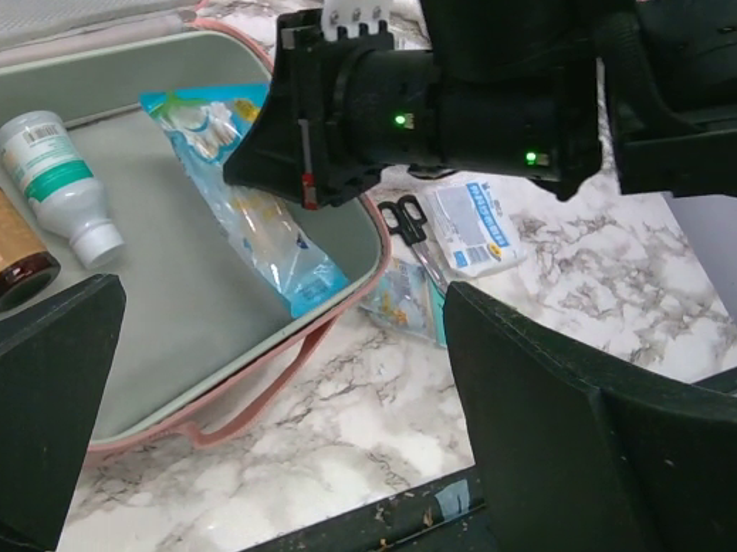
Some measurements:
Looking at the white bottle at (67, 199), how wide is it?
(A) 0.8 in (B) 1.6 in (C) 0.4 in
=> B
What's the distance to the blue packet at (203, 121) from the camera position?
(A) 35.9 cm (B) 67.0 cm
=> A
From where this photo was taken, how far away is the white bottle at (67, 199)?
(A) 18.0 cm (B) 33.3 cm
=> B
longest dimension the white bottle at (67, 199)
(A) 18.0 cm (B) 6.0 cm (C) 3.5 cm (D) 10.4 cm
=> D
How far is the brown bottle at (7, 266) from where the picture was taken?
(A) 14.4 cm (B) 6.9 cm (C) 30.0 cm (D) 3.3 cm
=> C
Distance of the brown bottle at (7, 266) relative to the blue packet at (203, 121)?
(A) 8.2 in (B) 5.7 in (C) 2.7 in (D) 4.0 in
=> B
